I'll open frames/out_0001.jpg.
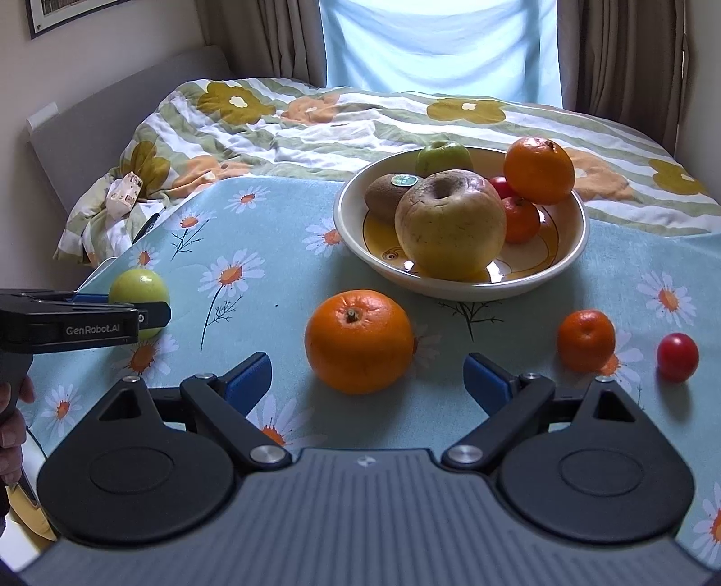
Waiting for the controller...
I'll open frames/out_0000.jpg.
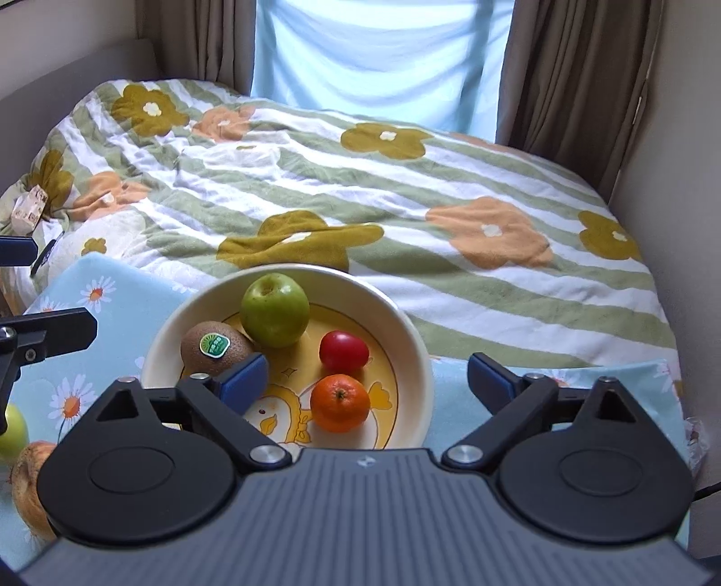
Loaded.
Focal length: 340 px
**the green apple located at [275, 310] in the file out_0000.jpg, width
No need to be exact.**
approximately 5 centimetres

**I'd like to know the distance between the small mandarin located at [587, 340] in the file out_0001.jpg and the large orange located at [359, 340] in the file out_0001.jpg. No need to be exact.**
approximately 12 centimetres

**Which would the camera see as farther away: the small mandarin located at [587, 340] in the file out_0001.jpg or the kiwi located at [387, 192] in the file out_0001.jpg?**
the kiwi

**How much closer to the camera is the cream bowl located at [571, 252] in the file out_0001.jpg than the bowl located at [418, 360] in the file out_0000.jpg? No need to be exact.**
3 centimetres

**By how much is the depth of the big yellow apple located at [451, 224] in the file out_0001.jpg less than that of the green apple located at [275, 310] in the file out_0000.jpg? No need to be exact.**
4 centimetres

